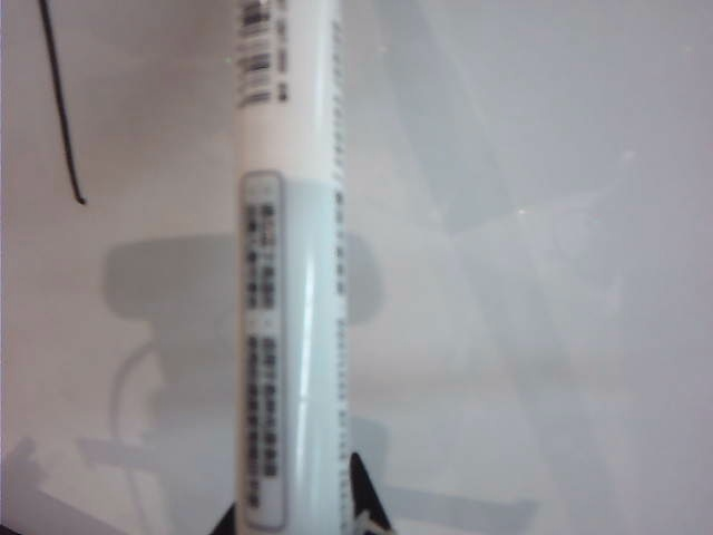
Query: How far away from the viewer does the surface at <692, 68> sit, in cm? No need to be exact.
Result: 36 cm
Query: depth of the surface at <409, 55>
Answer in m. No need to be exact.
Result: 0.37 m
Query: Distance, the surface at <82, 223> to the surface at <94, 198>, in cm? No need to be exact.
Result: 2 cm
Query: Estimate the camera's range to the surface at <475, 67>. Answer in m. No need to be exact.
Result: 0.37 m
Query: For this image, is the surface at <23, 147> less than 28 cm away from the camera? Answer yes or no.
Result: No
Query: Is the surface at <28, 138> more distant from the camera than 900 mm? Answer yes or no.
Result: No
